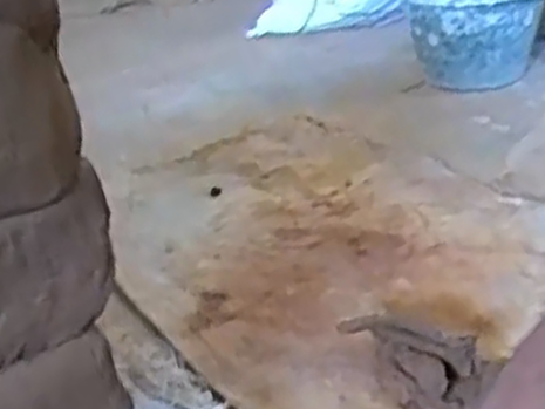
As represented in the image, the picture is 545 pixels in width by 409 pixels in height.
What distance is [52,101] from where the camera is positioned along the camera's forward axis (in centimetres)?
52.8

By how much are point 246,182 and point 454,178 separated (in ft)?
0.855

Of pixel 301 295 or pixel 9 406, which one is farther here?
pixel 301 295

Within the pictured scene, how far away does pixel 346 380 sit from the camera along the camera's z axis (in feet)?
2.694

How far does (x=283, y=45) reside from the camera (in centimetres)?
172.4

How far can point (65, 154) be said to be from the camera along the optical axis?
0.543 metres

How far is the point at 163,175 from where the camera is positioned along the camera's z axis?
3.874 feet

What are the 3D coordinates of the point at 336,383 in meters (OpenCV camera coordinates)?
(0.058, 0.161, 0.818)

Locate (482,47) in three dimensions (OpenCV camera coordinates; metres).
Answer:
(0.303, -0.228, 1.330)

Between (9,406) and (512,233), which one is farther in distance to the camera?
(512,233)

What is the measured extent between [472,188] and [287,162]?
0.247 m

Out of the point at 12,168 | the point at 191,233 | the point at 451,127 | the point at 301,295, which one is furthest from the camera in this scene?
the point at 451,127

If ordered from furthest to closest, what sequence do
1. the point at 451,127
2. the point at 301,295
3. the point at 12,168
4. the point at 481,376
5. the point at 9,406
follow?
the point at 451,127 > the point at 301,295 > the point at 481,376 > the point at 9,406 > the point at 12,168

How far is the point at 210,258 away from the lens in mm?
1033

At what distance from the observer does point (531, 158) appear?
1.116 m

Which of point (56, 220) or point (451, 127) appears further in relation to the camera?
point (451, 127)

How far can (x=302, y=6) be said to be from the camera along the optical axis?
1.722 m

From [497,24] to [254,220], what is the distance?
488mm

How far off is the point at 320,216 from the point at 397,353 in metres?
0.294

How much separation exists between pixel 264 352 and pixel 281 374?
4.6 cm

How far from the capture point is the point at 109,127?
4.744ft

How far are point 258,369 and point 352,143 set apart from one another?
1.540 feet

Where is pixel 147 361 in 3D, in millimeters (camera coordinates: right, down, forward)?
(-119, 149, 851)
